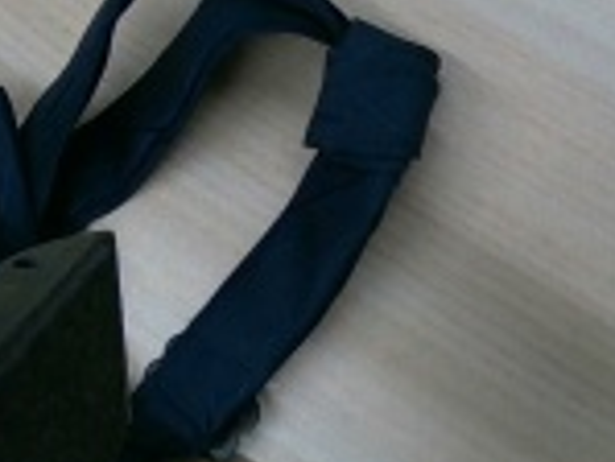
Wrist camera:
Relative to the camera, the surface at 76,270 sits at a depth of 0.089 m.
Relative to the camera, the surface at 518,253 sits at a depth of 0.151 m.
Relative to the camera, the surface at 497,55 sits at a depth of 0.155 m.
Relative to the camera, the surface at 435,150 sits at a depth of 0.156 m.
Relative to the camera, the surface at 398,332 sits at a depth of 0.155 m.
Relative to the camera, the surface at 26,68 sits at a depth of 0.177 m.
